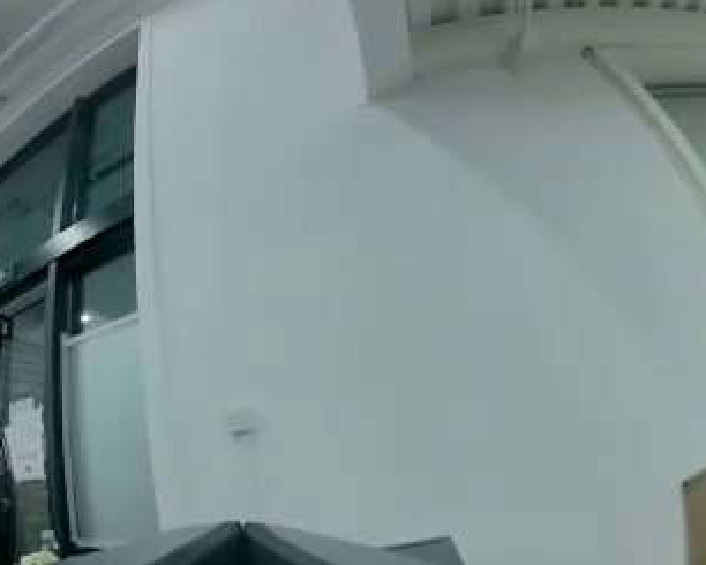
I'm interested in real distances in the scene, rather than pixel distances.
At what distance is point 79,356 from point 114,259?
0.682 metres

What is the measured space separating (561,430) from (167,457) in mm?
1262

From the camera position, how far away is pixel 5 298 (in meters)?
1.805

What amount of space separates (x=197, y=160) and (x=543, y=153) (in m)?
1.427

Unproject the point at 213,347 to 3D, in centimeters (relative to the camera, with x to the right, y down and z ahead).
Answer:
(-48.8, 22.1, 114.2)

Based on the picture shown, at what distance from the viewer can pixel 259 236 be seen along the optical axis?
1.292 m

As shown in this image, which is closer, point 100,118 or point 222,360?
point 222,360

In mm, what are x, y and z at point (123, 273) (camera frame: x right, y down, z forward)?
(-1395, -110, 1856)

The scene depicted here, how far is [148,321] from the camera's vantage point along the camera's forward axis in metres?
1.200

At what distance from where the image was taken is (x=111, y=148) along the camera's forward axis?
2.425 m

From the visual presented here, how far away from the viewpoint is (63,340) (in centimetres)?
162.0

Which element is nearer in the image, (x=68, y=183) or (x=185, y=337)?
(x=185, y=337)

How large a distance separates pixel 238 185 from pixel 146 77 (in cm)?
141.8

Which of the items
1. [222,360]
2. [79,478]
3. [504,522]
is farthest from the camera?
[79,478]

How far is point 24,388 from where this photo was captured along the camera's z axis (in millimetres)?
1523

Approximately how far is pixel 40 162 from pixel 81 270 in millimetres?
1856

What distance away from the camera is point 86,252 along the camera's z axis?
1849mm

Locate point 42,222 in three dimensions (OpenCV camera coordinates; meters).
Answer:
(-2.505, -0.647, 2.191)

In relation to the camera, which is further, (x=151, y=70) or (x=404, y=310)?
(x=151, y=70)

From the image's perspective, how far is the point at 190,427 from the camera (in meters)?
1.033

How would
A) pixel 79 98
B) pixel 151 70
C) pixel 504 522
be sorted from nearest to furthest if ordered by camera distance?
pixel 504 522
pixel 151 70
pixel 79 98

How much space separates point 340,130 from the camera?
144.2 cm

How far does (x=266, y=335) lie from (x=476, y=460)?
756 mm
